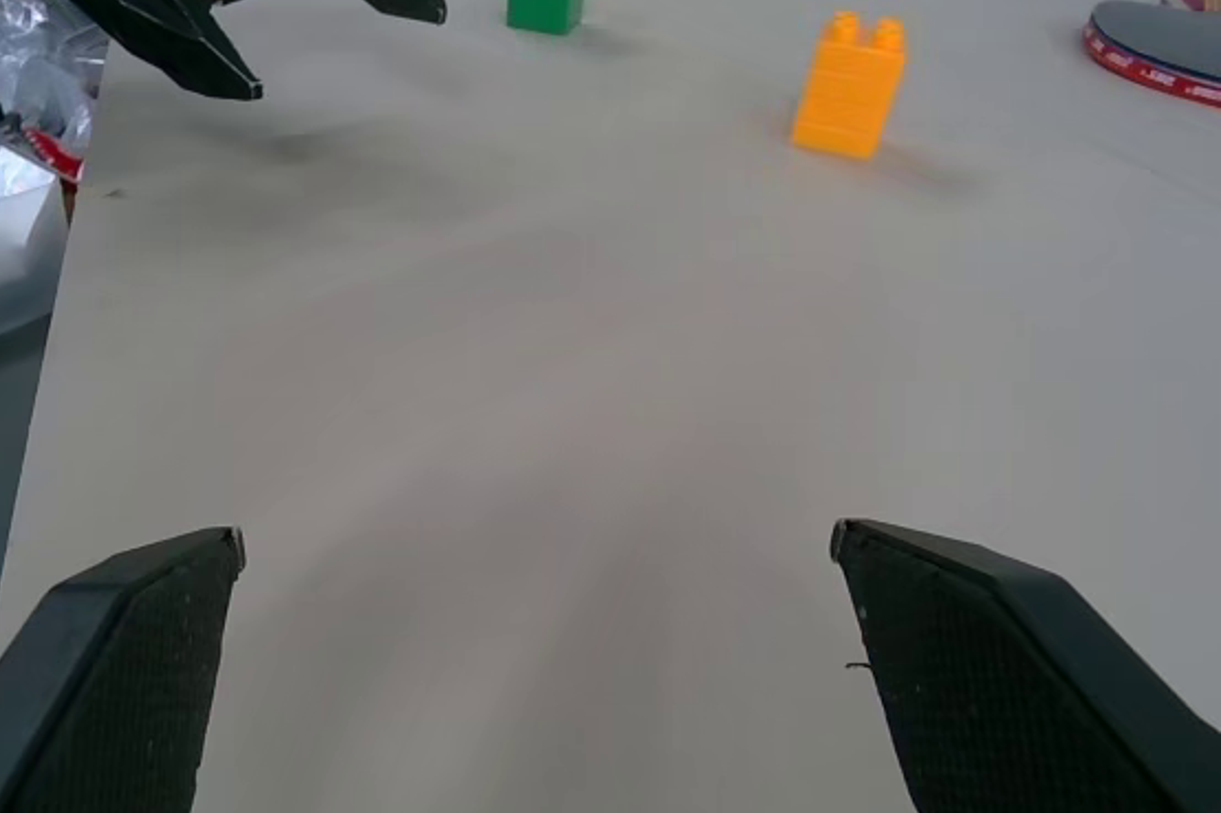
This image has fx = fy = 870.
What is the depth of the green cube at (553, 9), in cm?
41.7
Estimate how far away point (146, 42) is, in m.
0.25
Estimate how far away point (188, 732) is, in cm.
8.3
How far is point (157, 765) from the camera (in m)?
0.08
